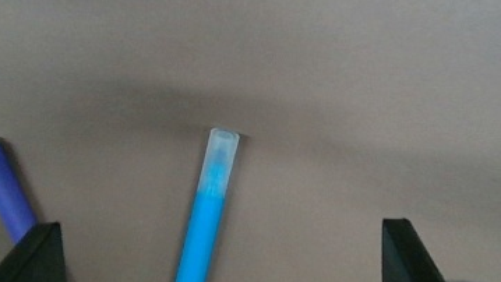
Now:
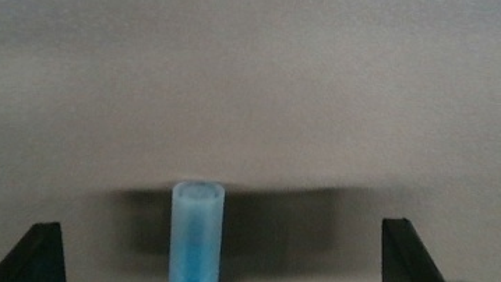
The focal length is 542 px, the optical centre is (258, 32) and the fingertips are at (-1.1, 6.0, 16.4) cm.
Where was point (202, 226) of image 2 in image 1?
[224, 153]
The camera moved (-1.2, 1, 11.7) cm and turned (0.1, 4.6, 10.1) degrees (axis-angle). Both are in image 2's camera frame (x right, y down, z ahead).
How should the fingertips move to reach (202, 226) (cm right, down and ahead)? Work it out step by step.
Match in image 1: (224, 153)
Lens distortion: small
Corrected for the turn = (224, 153) rotated by (-0.1, -4.6, -10.1) degrees = (202, 163)
Parallax in y = 163 − 226 = -63 px
Pixels from centre = 163 − 32 = 131 px
Depth = (focal length × move down − pixels from centre × move ahead) ÷ parallax = (542 × 1 − 131 × 11.7) ÷ (-63) = (542 − 1532.7) ÷ (-63) = -990.7 ÷ (-63) = 15.7 cm
Right of the camera = (x − centre x) × depth ÷ focal length = (202 − 258) × 15.7 ÷ 542 = -1.6 cm
Down from the camera = (y − centre y) × depth ÷ focal length = (226 − 32) × 15.7 ÷ 542 = 5.6 cm
From the fingertips = (right, down, depth) − fingertips = (-1.6, 5.6, 15.7) − (-1.1, 6.0, 16.4) = (-0.5, -0.4, -0.7) cm
Is that point where the fingertips would close? yes
